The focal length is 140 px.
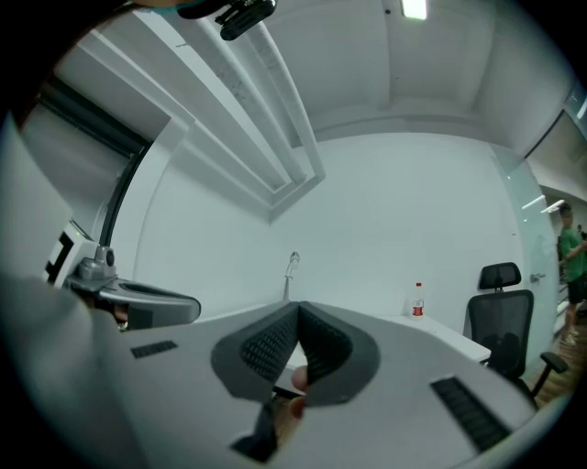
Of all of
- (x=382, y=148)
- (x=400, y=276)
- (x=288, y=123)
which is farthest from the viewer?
(x=288, y=123)

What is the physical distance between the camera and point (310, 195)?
4.027ft

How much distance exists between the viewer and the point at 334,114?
64.18 inches

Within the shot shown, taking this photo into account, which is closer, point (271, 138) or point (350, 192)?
point (271, 138)

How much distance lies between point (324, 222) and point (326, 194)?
257mm

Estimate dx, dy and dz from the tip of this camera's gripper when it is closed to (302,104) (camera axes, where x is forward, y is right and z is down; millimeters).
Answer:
(512, 42, -778)

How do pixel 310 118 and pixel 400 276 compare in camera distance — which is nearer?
pixel 400 276

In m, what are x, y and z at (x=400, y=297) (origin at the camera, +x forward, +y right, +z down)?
(0.742, 0.692, 0.430)

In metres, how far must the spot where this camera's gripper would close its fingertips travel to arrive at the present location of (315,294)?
0.96

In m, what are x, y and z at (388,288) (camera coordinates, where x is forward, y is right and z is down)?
(0.791, 0.619, 0.372)

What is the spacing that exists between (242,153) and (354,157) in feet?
3.31

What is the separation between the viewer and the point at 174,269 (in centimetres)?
51.8

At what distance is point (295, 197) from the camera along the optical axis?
1.29 m

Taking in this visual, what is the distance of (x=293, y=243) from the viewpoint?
1156 mm

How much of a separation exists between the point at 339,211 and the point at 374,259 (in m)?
0.46

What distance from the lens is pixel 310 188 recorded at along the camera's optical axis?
1251mm

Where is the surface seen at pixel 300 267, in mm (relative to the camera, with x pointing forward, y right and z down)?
(1071, 35, 279)

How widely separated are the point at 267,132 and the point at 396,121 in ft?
5.68

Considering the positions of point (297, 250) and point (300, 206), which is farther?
point (300, 206)

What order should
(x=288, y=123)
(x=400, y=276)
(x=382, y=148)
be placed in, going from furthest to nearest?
(x=288, y=123), (x=382, y=148), (x=400, y=276)

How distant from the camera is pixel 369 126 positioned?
1378mm

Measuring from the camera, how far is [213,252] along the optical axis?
29.00 inches

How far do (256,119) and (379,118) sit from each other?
1.70m

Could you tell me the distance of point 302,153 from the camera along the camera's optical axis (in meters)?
1.43

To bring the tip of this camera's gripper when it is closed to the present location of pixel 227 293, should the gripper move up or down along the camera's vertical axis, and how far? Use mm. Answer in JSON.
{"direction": "down", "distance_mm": 339}

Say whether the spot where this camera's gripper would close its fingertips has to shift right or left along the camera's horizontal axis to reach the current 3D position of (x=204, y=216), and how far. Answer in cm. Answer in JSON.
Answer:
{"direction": "left", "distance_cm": 51.1}

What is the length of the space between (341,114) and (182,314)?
2454 mm
